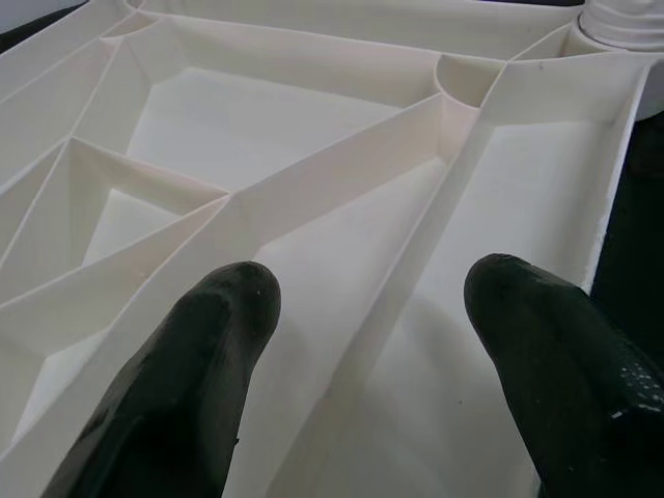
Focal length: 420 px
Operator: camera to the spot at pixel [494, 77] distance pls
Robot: Roughly 176 mm.
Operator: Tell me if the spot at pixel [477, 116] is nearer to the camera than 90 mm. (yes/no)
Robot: No.
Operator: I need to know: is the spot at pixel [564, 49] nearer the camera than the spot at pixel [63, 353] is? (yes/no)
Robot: No.
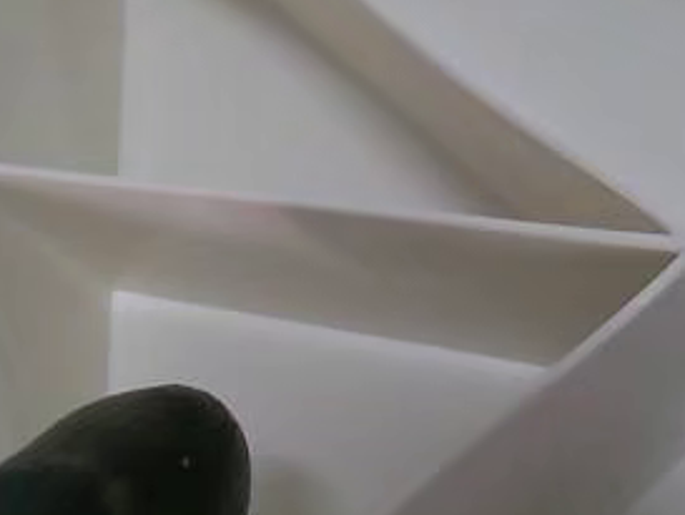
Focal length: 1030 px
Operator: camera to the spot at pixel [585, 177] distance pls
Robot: Roughly 105 mm.
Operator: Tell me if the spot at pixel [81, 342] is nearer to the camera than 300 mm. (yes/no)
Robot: Yes.
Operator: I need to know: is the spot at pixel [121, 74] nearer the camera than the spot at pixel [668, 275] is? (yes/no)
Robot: No.
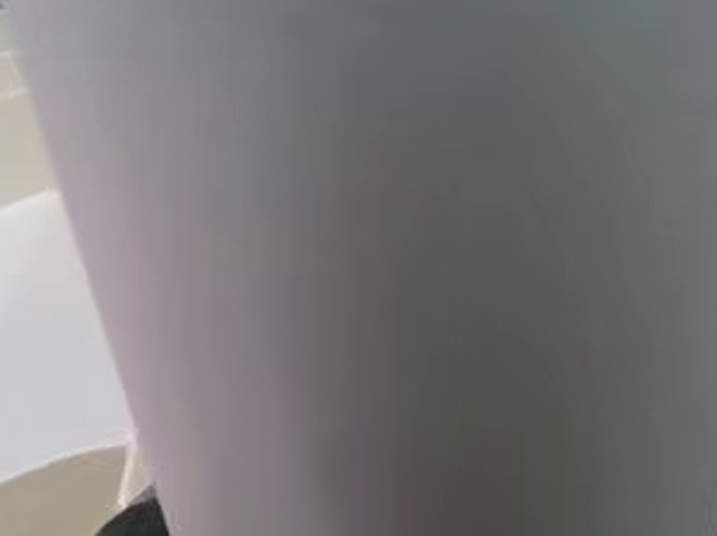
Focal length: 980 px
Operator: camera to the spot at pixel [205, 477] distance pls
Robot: Roughly 52 mm.
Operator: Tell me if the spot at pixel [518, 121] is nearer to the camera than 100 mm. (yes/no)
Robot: Yes.
